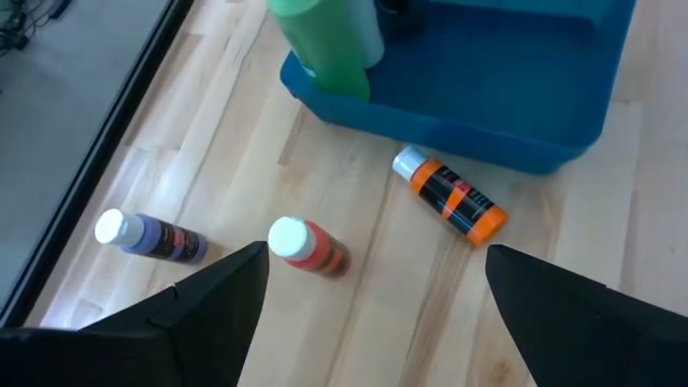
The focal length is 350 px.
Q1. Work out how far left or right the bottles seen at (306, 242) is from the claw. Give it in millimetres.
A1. Maybe 36 mm to the left.

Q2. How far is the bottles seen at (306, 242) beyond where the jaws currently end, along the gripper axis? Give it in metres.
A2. About 0.102 m, forward only.

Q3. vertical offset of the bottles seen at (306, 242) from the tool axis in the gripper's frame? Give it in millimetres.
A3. It's 48 mm down in the gripper's frame.

